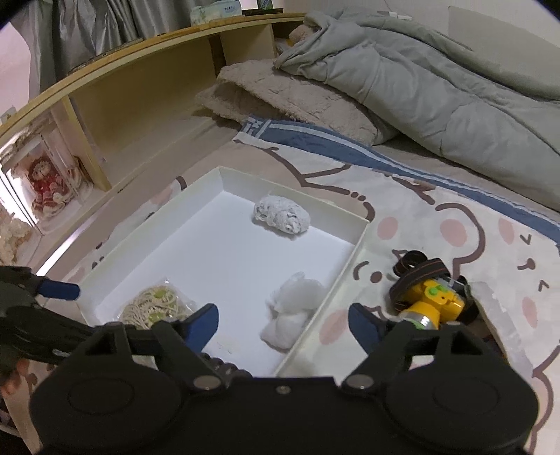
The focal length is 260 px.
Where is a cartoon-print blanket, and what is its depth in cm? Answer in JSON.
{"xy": [455, 230], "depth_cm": 32.5}
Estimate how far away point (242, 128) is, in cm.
58.0
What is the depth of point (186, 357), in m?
0.07
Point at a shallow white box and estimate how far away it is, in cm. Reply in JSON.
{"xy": [356, 248], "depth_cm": 29.6}
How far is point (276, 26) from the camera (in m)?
0.81
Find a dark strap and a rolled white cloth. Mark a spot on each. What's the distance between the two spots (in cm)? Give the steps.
Dark strap: pixel (419, 278), depth: about 25.3 cm
Rolled white cloth: pixel (281, 213), depth: about 35.0 cm
Gap in the image plane: about 16.7 cm
Depth gap = 35.0 - 25.3 = 9.7 cm
Straight-line distance = sqrt(gap in the image plane^2 + depth gap^2) = sqrt(16.7^2 + 9.7^2) = 19.3 cm
